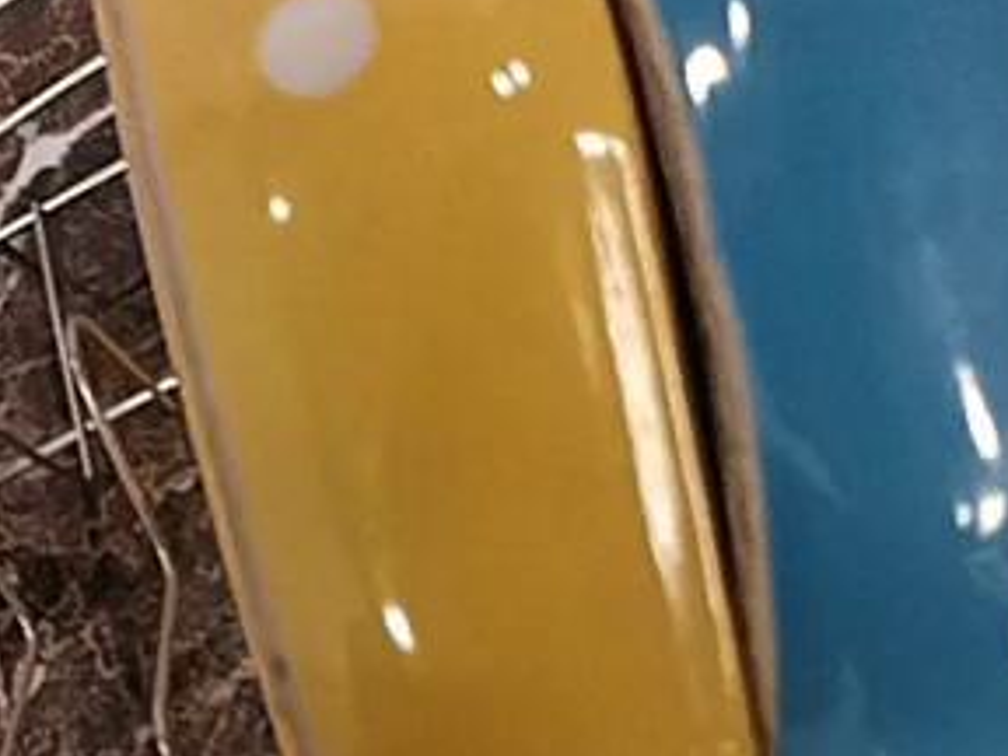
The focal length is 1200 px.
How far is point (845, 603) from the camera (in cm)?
6.1
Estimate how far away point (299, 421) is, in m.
0.065
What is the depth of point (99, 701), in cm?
27.6
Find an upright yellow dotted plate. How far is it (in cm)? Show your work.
Position in the image: (425, 453)
Endpoints: (198, 450), (676, 341)
Size in pixels = sqrt((676 - 198)**2 + (450 - 341)**2) = 490 px
Actual size ~ 2.8 cm
Distance from the camera = focal length * actual size / size in pixels = 1200 * 2.8 / 490 = 6.9 cm
